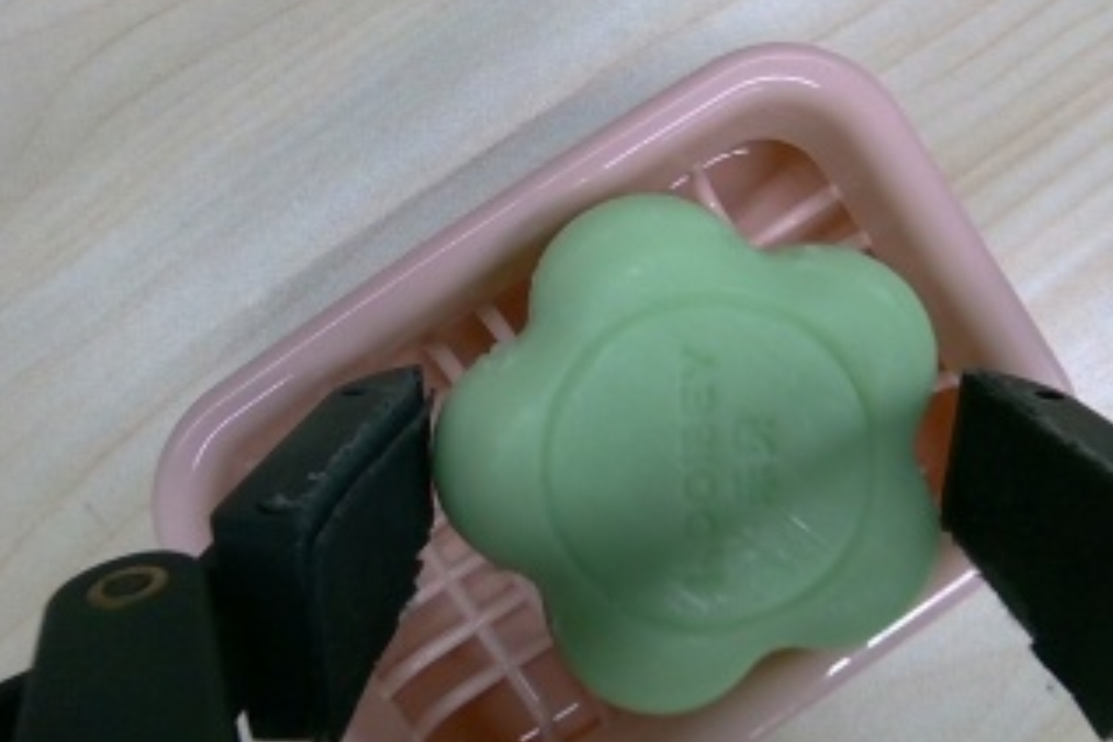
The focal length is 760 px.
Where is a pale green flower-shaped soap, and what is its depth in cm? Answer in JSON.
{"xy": [677, 463], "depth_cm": 8.8}
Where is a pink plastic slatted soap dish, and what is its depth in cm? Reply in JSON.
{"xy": [775, 138], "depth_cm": 11.5}
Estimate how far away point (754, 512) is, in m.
0.088
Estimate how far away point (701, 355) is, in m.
0.088
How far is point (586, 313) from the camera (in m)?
0.088
